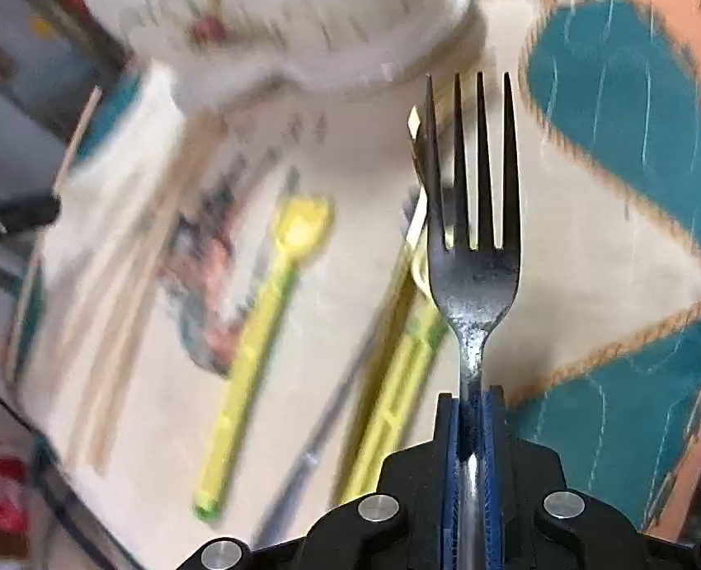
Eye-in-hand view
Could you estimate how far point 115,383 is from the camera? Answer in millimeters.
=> about 245 mm
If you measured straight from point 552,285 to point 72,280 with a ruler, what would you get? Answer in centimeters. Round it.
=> about 29 cm
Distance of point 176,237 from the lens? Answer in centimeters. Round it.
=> about 26 cm
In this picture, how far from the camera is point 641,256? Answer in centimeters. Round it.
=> about 14 cm
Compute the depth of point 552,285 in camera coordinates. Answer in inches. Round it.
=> about 6 in
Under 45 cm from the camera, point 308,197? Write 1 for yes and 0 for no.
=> 1
